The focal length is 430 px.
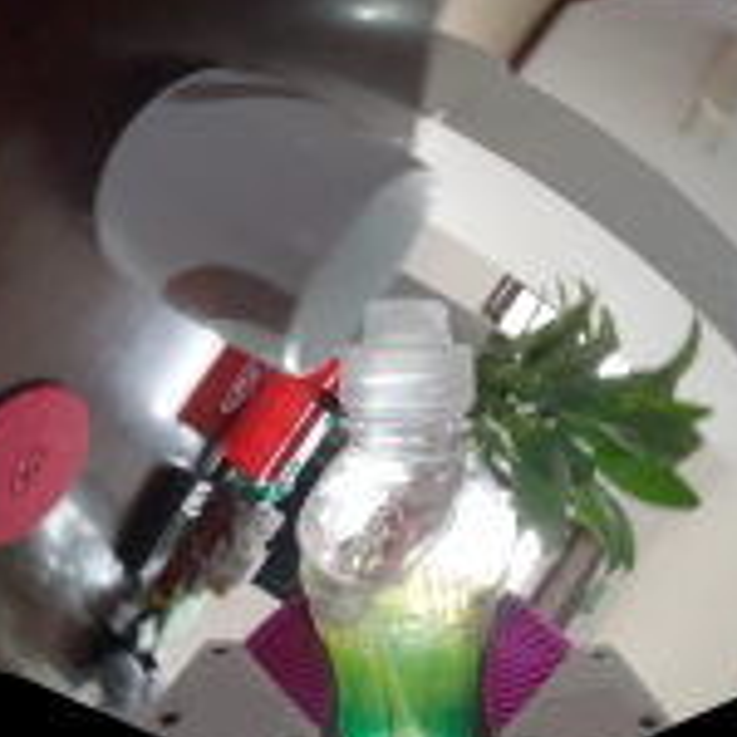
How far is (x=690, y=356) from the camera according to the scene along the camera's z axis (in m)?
0.45

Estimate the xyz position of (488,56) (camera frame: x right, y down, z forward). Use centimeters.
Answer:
(36.6, -106.4, 110.3)

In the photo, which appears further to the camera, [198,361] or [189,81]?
[198,361]

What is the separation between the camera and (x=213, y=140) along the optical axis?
10.3 centimetres

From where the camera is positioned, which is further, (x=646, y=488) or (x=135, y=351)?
(x=646, y=488)

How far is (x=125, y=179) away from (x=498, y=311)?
3.25m

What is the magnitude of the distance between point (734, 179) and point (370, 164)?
3.20 metres

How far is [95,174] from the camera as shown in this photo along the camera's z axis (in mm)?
109

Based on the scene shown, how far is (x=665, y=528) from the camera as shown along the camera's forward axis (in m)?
2.81

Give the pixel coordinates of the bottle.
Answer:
(410, 552)

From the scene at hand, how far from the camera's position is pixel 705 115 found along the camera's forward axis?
164.3 cm

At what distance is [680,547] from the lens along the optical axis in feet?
8.18

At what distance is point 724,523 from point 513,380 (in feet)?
10.31

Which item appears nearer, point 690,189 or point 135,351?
point 135,351

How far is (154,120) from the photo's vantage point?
10.5 centimetres

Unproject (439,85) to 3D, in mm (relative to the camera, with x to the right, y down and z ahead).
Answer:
(183, -829, 1033)

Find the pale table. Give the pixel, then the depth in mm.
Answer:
(641,233), 950 mm

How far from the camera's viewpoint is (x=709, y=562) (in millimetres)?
2094

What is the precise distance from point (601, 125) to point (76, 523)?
3.20 m
